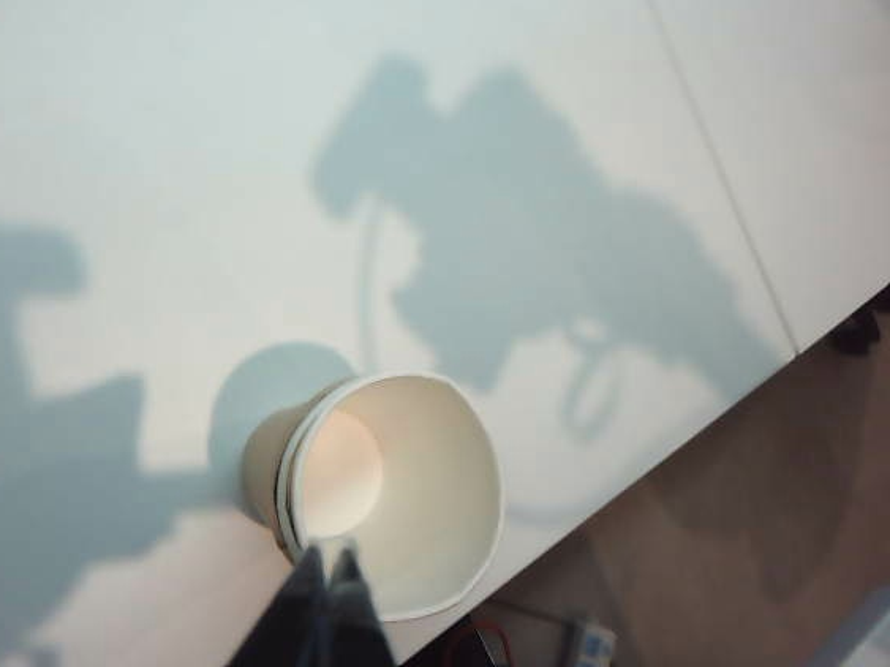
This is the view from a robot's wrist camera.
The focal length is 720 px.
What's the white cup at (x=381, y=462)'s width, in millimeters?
74 mm

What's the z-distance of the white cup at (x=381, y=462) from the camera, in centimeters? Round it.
31 cm

